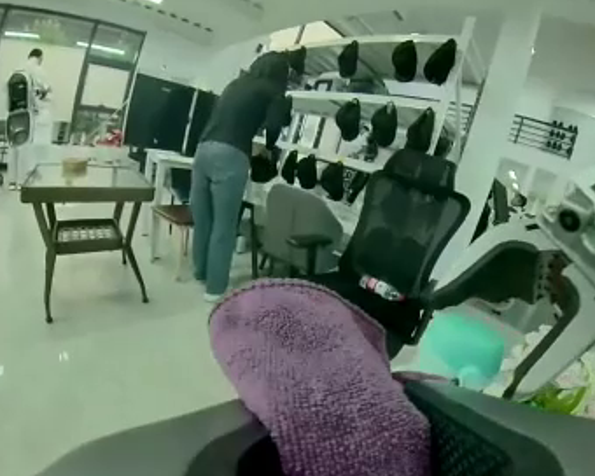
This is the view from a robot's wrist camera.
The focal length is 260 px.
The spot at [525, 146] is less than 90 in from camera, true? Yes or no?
no
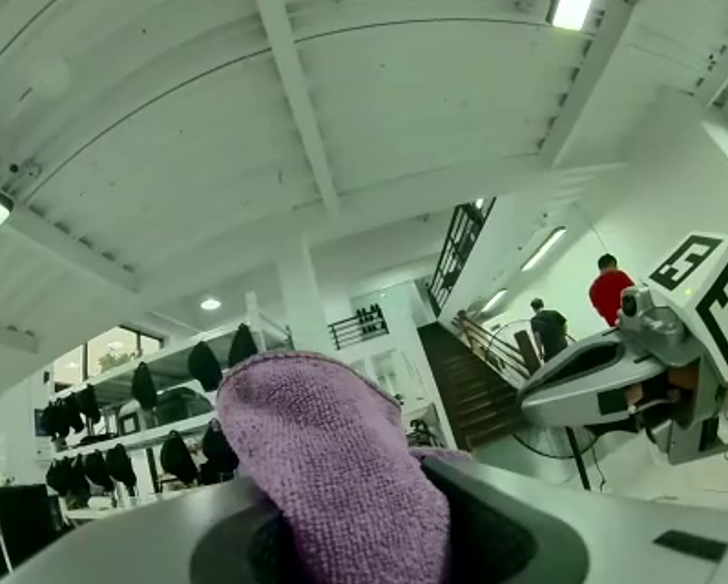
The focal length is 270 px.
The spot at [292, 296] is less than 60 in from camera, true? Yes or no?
no
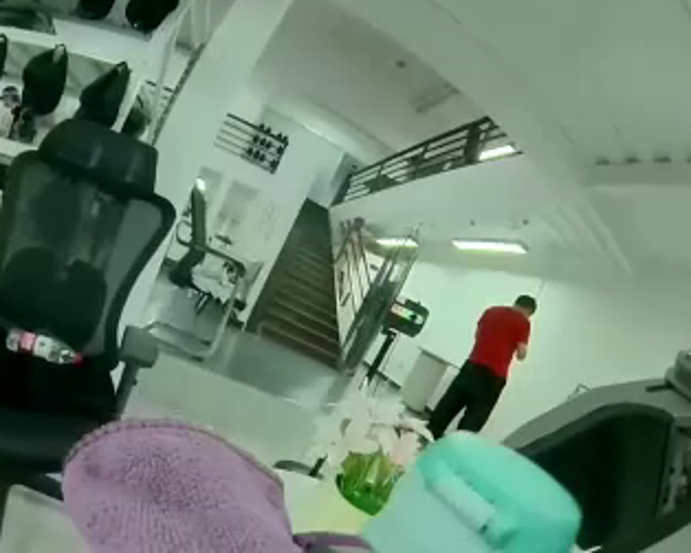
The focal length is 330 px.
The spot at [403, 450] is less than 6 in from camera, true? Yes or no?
no
